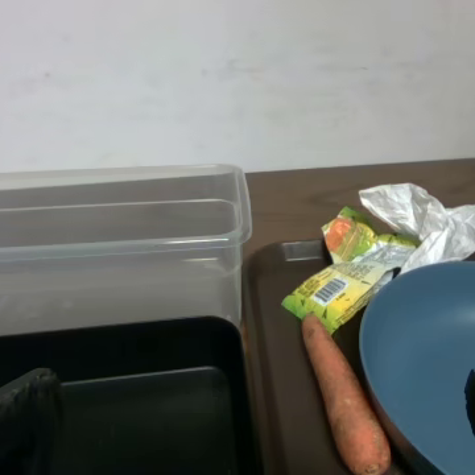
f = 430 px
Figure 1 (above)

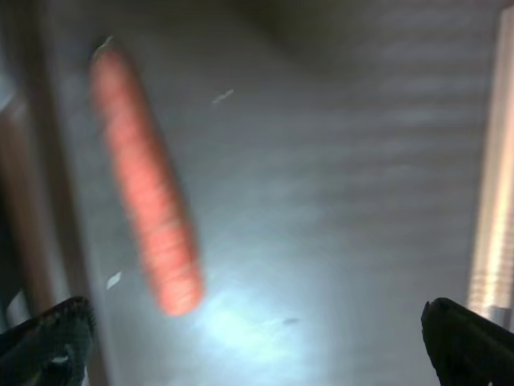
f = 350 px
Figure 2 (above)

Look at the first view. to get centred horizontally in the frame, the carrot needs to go left.
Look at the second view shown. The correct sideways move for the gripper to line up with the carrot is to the left.
